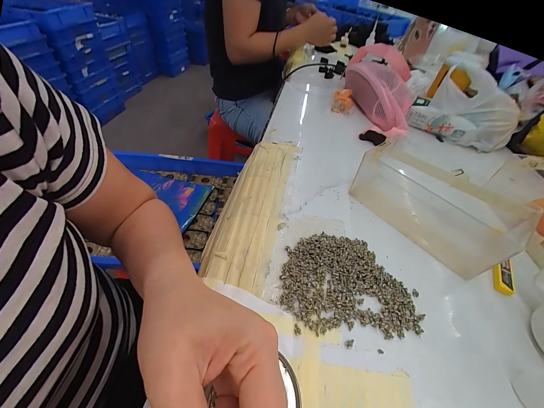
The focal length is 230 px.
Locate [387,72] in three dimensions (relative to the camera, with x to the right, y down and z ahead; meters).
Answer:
(0.267, -0.304, 0.538)

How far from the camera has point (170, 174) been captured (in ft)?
2.393

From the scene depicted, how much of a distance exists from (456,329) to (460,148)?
1.323 ft

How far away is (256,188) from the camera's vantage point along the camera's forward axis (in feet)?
1.067

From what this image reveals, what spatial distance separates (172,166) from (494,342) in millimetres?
775

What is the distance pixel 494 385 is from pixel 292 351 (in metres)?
0.176

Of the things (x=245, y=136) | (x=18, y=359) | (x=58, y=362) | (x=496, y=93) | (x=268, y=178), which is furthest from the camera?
(x=245, y=136)

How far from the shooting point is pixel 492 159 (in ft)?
1.529

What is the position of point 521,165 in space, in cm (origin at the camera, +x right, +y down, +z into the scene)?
(36.9, -5.7, 34.4)

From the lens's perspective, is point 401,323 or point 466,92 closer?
point 401,323

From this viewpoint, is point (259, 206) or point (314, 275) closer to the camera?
point (314, 275)

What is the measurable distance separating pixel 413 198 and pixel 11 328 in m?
0.443

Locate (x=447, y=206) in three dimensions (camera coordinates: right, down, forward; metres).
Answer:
(0.248, 0.003, 0.330)

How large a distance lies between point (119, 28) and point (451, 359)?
2526mm

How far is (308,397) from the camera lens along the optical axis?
7.14 inches

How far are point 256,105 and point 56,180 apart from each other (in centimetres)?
75.8

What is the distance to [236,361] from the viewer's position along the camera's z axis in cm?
12.0

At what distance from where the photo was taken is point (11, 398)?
0.473ft

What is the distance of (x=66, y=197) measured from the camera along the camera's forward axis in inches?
7.66

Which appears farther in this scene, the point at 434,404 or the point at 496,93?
the point at 496,93

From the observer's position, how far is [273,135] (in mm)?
443

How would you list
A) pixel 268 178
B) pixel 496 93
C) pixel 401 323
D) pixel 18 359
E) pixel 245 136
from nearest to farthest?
pixel 18 359 → pixel 401 323 → pixel 268 178 → pixel 496 93 → pixel 245 136

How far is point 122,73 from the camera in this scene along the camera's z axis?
188.0 centimetres
